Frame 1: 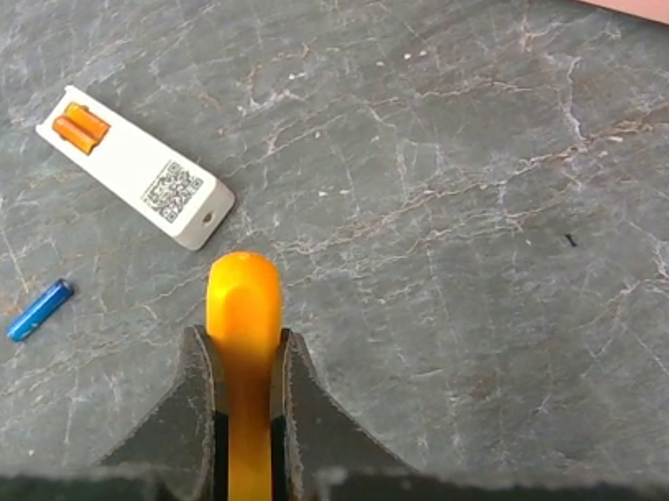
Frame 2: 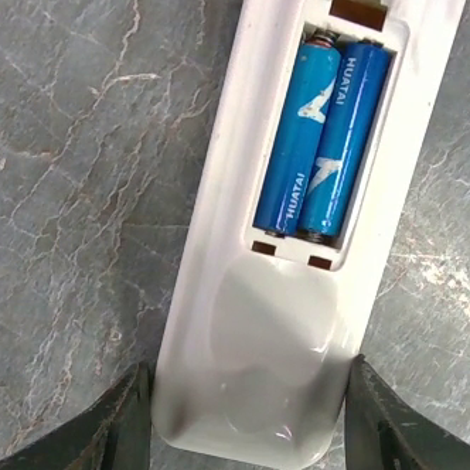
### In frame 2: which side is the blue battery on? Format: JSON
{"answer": "right"}

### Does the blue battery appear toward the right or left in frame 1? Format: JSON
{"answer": "left"}

